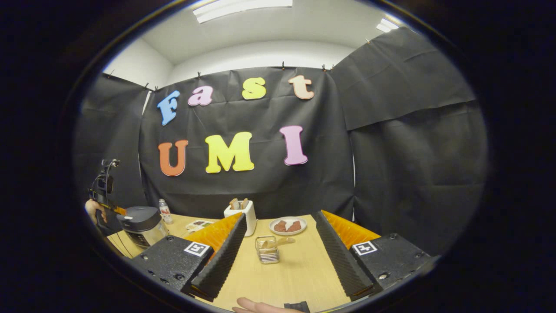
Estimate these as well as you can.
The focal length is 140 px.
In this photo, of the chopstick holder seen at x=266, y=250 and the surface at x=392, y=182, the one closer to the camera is the chopstick holder seen at x=266, y=250.
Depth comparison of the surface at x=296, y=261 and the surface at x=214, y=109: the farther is the surface at x=214, y=109.
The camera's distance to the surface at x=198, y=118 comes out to 93.8 centimetres.
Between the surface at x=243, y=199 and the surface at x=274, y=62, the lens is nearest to the surface at x=243, y=199.
